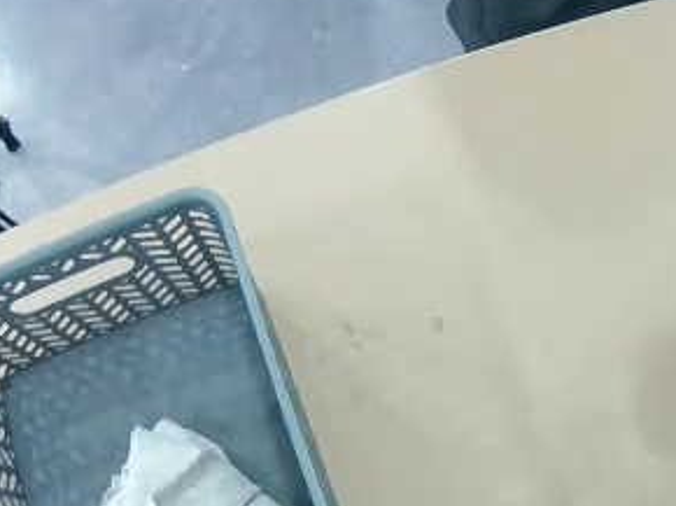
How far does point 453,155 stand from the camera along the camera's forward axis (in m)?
0.590

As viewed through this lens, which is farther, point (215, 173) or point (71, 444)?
point (215, 173)

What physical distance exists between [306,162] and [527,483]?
0.893 ft

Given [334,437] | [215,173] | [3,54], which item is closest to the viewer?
[334,437]

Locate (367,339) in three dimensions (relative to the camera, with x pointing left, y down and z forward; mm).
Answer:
(-19, 56, 550)

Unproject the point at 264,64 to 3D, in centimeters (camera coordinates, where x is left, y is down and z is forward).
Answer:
(15.3, -38.8, 169.9)

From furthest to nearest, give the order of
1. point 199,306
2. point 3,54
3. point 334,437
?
1. point 3,54
2. point 199,306
3. point 334,437

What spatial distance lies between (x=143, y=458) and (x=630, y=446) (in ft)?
0.980

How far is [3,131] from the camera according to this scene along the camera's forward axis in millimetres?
1643

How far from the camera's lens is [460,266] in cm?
55.9

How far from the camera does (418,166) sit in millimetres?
590

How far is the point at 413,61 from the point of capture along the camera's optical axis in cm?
164.8

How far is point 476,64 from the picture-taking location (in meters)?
0.616

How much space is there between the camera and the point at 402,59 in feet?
5.426

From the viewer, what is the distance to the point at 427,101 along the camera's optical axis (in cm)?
60.9

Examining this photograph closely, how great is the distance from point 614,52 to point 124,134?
126.4 cm

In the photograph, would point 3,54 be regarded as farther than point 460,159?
Yes

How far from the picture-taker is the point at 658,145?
571 mm

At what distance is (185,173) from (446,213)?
7.66 inches

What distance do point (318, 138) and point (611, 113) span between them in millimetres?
213

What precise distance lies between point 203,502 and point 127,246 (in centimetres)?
15.8

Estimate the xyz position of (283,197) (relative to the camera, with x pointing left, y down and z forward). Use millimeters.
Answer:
(39, -40, 597)
